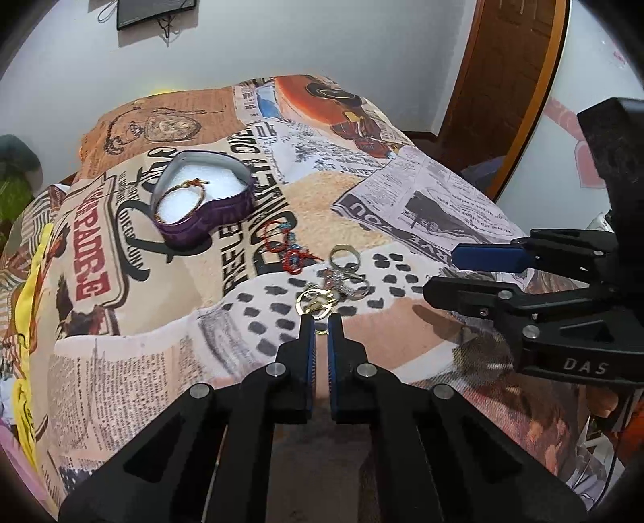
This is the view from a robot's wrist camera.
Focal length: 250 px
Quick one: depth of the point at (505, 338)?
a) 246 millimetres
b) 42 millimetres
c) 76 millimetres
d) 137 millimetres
c
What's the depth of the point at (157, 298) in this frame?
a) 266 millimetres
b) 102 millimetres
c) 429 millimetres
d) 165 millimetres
d
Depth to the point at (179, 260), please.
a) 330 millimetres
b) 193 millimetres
b
